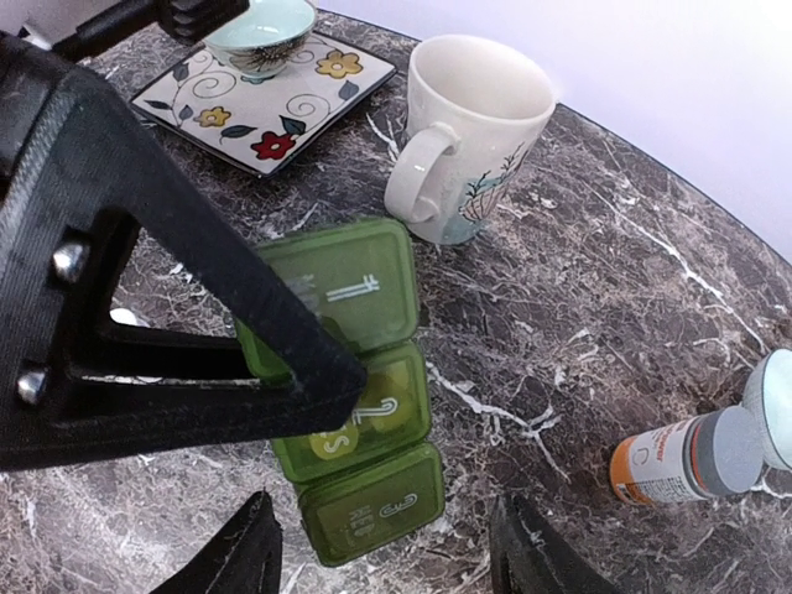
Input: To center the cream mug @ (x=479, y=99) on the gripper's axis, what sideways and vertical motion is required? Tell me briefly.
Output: 6.6 cm to the right and 9.6 cm up.
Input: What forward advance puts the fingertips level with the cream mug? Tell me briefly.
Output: Still 24.7 cm.
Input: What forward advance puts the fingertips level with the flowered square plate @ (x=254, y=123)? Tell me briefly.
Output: The flowered square plate: 33.2 cm.
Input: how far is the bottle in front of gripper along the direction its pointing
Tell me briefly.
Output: 5.7 cm.
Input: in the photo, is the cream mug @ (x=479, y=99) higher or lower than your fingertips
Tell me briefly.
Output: The cream mug @ (x=479, y=99) is higher in the photo.
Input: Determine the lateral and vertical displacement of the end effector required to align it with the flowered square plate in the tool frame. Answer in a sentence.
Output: Shift 12.3 cm to the left and 7.9 cm up.
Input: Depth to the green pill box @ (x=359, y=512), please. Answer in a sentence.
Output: The camera is 9.9 cm from the green pill box @ (x=359, y=512).
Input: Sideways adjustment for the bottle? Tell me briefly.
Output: Maybe 17.3 cm to the right.
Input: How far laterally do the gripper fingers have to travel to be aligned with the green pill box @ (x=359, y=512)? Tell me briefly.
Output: Best guess: 0.7 cm to the left.
